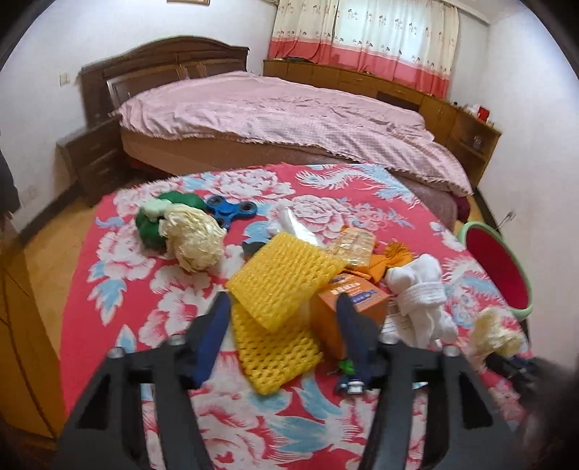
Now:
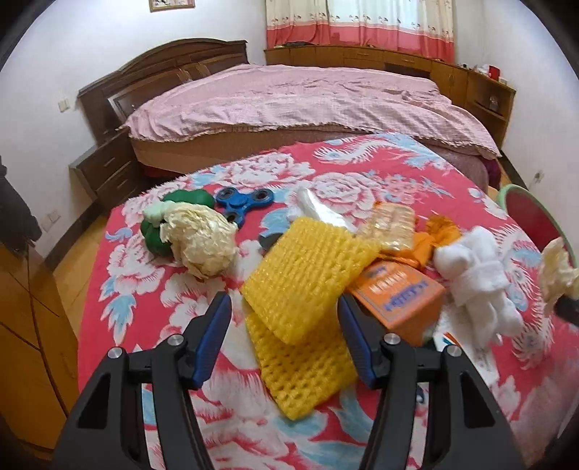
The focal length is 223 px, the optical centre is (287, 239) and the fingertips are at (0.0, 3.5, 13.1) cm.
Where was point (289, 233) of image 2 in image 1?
[272, 244]
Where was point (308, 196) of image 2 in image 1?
[288, 214]
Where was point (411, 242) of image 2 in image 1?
[368, 261]
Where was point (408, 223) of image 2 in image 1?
[368, 246]
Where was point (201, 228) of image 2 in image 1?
[198, 229]
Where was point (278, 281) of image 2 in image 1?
[262, 282]
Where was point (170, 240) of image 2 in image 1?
[167, 236]
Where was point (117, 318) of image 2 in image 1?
[106, 300]
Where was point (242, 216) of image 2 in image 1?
[228, 223]
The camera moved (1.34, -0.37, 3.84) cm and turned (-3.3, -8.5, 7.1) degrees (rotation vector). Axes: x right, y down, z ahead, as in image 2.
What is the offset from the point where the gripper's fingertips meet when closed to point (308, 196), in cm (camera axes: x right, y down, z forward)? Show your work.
Match in image 1: (288, 214)
Lens distortion: small
Corrected for the turn = (288, 214) rotated by (3.3, 8.5, -7.1) degrees = (317, 199)
Shift in x = 317 − 308 = 9 px, too small to triangulate
Estimated depth ≈ 20.0 cm
Right of the camera = (x − centre x) × depth / focal length = (308 − 287) × 20.0 / 223 = 1.9 cm
Down from the camera = (y − centre y) × depth / focal length = (196 − 239) × 20.0 / 223 = -3.9 cm
From the fingertips = (right, down, depth) − fingertips = (1.9, -3.9, 20.0) − (0.0, 3.5, 13.1) = (1.9, -7.4, 6.9) cm
Between the fingers? no
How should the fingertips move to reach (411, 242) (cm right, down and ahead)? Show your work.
Match in image 1: (368, 261)
Lens distortion: too large to triangulate
Estimated depth ≈ 14.1 cm
Right of the camera ≈ 8.8 cm
Down from the camera ≈ 0.2 cm
From the fingertips = (right, down, depth) − fingertips = (8.8, 0.2, 14.1) − (0.0, 3.5, 13.1) = (8.8, -3.3, 1.0) cm
Between the fingers? no
